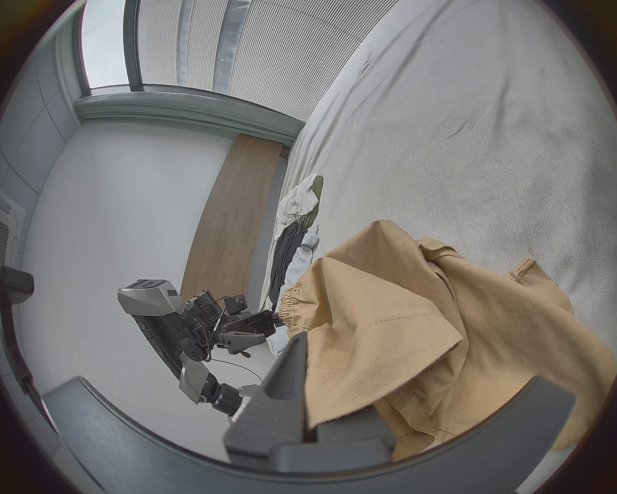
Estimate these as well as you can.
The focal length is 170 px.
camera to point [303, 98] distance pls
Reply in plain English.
Point [303, 98] is at a depth of 965 millimeters.
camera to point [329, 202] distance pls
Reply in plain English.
Point [329, 202] is at a depth of 435 millimeters.
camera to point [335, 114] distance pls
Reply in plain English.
Point [335, 114] is at a depth of 522 millimeters.
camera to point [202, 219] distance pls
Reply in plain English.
Point [202, 219] is at a depth of 944 millimeters.
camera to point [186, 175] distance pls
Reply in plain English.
Point [186, 175] is at a depth of 1006 millimeters.
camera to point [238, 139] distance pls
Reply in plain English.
Point [238, 139] is at a depth of 1168 millimeters.
